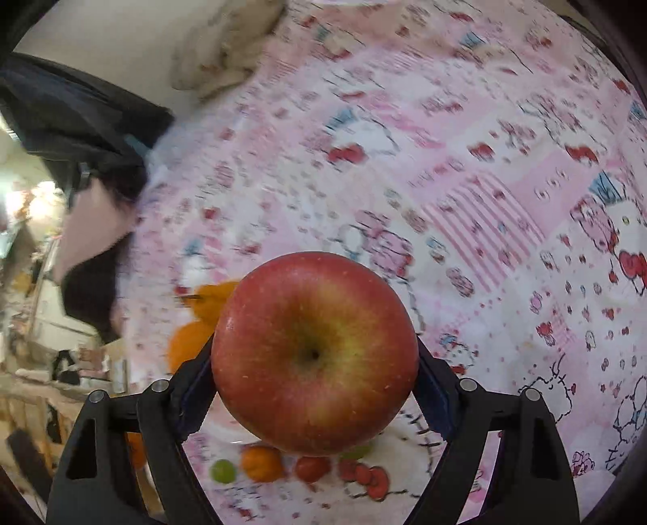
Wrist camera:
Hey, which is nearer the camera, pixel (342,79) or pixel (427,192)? pixel (427,192)
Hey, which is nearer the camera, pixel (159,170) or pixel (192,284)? pixel (192,284)
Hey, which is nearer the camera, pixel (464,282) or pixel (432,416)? pixel (432,416)
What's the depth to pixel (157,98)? about 969 millimetres
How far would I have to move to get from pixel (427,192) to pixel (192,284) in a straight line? about 357 millimetres
